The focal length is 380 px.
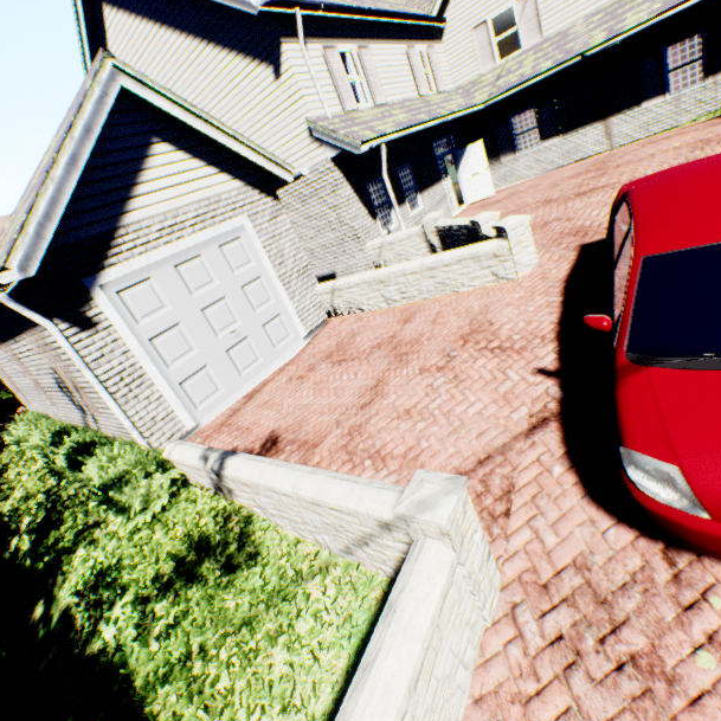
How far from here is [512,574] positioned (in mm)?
3481

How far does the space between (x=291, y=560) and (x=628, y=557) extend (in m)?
3.43

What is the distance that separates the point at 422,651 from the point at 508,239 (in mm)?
5871

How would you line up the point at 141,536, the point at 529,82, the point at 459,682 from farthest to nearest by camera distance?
the point at 529,82, the point at 141,536, the point at 459,682

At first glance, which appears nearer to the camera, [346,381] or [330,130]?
[346,381]

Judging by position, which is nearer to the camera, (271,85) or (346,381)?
(346,381)

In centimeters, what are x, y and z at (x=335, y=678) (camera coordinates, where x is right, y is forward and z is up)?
(-23, 348, -289)

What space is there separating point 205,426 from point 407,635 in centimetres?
575

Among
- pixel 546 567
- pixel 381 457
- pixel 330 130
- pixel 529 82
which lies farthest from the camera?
pixel 529 82

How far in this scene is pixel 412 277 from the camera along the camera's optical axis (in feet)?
25.5

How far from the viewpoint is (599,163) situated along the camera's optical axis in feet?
42.8

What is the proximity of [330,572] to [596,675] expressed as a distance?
2553 mm

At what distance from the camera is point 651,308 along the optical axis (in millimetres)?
3297

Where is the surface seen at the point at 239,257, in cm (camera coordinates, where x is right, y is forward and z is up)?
(-255, 794, 218)

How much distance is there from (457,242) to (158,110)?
6493 mm

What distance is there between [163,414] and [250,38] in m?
9.48

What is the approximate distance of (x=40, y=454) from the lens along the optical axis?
28.4 feet

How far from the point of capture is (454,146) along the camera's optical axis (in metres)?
16.4

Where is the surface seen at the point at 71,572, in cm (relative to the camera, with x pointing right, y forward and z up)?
(-463, 608, -340)

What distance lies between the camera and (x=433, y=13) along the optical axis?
14.8 meters

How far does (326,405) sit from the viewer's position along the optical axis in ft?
21.4

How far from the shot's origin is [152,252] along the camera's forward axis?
21.5ft
